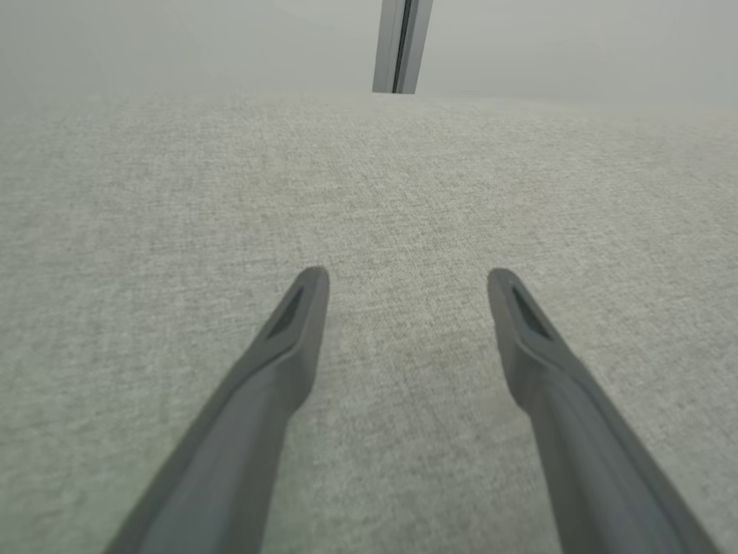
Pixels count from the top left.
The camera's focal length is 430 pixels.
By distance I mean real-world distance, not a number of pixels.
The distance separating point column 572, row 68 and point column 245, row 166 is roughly 622 mm.
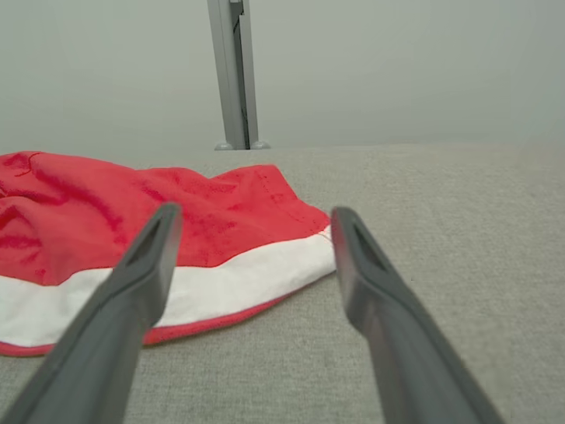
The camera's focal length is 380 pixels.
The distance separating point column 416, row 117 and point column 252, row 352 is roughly 594 mm.
